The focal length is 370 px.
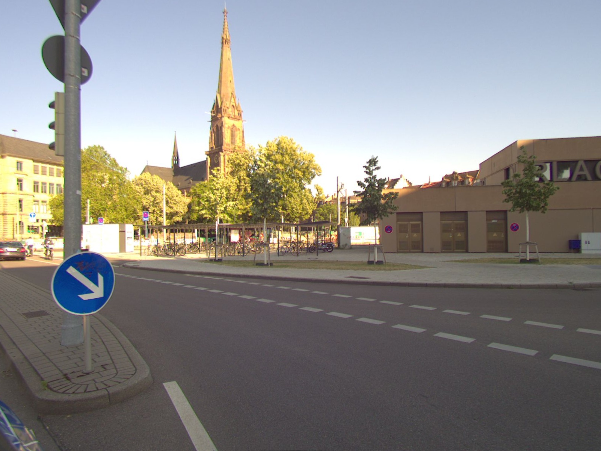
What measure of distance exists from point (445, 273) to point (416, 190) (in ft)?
42.5

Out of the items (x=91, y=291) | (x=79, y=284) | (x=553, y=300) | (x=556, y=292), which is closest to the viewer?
(x=553, y=300)

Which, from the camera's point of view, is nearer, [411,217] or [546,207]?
[546,207]

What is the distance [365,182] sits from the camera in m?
20.7

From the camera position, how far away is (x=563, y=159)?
2509 centimetres

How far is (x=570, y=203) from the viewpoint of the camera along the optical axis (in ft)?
81.7

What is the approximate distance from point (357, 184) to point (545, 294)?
12.3 metres

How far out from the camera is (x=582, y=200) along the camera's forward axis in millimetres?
24858

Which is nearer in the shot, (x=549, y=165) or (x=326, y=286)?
(x=326, y=286)

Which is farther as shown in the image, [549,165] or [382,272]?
[549,165]

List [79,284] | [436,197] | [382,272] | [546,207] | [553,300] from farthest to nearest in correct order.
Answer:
[436,197], [546,207], [382,272], [79,284], [553,300]

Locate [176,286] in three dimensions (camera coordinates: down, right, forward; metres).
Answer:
(1.76, -3.66, 11.08)

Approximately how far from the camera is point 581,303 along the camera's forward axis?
25.7 ft

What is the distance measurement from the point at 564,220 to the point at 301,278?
2150cm

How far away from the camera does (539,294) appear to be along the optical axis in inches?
366

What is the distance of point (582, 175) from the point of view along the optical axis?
25.5 m

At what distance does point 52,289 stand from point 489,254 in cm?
2444

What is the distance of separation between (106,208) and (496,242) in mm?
73235

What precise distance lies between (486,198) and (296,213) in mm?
46912

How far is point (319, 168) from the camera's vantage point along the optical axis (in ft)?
238

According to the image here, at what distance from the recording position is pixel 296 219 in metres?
76.4

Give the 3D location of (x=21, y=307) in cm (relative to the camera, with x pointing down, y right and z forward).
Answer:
(155, -548, 731)

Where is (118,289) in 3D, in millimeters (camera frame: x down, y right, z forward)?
(1799, -5276, 10853)
